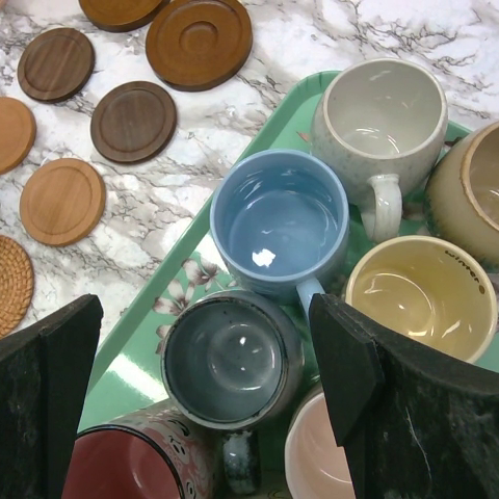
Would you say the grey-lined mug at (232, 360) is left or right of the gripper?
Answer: right
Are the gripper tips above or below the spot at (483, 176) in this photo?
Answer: below
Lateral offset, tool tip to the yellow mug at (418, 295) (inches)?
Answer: right: 6.2 inches
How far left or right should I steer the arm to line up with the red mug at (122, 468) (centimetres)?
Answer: left: 7.0 centimetres
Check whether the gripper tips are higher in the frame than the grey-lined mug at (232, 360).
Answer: yes
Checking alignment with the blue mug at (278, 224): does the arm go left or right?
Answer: right
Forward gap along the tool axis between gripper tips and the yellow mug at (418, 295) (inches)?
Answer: 3.5 inches
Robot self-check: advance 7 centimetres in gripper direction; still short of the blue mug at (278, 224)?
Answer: yes
